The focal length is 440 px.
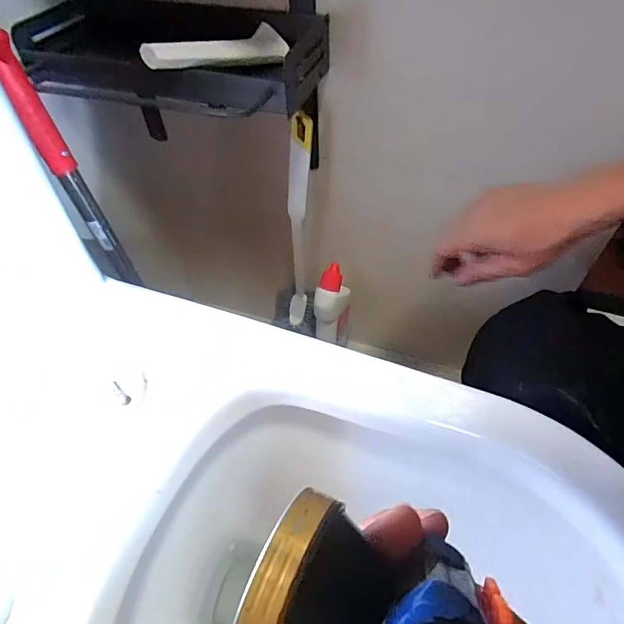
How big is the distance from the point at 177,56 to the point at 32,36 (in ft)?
0.638

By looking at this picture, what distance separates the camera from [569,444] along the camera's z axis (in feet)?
1.057

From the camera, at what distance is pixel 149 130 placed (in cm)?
62.2

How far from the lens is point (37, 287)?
0.414 m

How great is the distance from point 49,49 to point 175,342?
1.164ft

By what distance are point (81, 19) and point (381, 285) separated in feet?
1.762

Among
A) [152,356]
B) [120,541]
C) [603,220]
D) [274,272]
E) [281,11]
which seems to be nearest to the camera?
[120,541]

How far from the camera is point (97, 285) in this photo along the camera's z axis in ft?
1.382

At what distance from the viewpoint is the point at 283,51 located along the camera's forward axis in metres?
0.448

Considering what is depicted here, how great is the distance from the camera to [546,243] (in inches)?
14.34

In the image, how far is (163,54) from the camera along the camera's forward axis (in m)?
0.390

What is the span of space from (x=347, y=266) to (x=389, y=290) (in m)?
0.088

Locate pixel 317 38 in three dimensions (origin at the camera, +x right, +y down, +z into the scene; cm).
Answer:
(0.6, -28.6, 45.3)

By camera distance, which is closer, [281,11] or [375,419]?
[375,419]

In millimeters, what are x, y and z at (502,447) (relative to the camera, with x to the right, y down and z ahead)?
(143, 102, 327)

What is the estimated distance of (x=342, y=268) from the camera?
0.736 metres

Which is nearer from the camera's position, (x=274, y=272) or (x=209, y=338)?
(x=209, y=338)

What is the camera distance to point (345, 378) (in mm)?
362

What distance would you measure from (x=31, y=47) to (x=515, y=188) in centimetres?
51.1

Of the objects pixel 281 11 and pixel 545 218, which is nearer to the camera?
pixel 545 218

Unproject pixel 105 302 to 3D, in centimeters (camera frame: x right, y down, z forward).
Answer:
(-19.6, -0.9, 41.8)

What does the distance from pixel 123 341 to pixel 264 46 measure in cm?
32.6

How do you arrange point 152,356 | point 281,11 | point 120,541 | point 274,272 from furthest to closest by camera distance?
point 274,272
point 281,11
point 152,356
point 120,541
